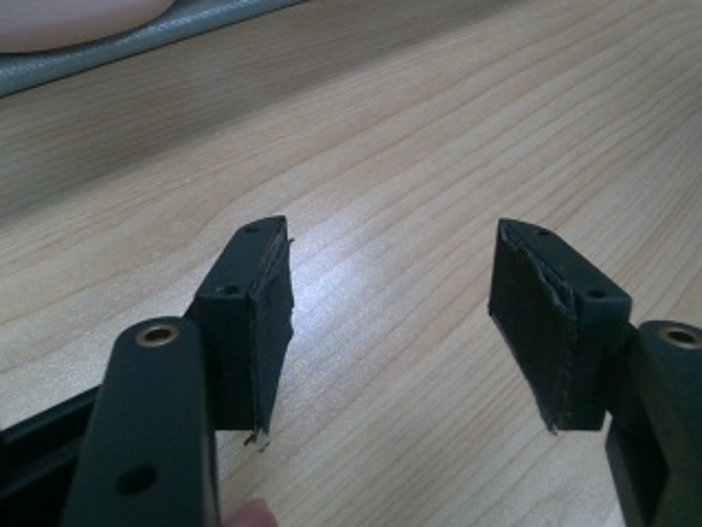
The distance between the lens and the spot at x=681, y=400 is 6 cm.
Comparing the spot at x=266, y=113 and the spot at x=553, y=282, the smaller distance from the camera belongs to the spot at x=553, y=282.
The camera is separated from the spot at x=347, y=203 by 16 cm.
